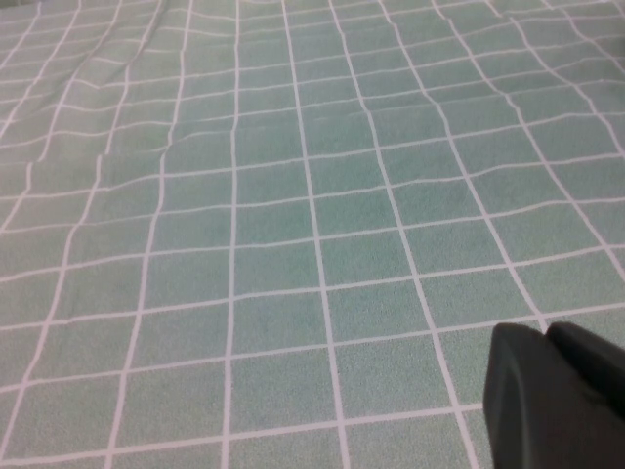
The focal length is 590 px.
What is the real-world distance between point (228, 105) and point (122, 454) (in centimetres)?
28.6

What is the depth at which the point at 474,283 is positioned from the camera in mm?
290

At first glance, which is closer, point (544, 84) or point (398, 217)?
point (398, 217)

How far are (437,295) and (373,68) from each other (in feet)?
0.822

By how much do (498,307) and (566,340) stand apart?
18.3 cm

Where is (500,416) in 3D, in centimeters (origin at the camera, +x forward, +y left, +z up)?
(8.2, -2.6, -2.4)

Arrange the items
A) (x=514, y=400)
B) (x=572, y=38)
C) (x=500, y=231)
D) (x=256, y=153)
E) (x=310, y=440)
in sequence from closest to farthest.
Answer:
(x=514, y=400) → (x=310, y=440) → (x=500, y=231) → (x=256, y=153) → (x=572, y=38)

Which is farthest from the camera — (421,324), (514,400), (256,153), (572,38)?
(572,38)

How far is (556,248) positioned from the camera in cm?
30.2

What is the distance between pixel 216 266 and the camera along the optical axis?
0.319 metres

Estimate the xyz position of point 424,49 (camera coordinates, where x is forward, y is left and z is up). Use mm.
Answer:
(493, -96, 161)

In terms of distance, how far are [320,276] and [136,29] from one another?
0.393 metres

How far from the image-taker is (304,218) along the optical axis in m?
0.342

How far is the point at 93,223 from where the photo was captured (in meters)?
0.361

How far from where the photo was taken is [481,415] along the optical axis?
0.238 m

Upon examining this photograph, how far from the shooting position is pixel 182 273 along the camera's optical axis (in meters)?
0.318

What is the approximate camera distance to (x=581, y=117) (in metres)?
0.387

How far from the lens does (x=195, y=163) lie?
1.303ft

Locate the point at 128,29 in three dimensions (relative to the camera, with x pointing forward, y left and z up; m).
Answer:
(0.577, 0.175, 0.206)

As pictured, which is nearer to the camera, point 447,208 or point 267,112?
point 447,208

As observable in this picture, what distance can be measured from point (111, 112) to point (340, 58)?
0.191 m

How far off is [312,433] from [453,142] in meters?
0.222

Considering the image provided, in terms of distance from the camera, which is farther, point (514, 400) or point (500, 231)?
point (500, 231)
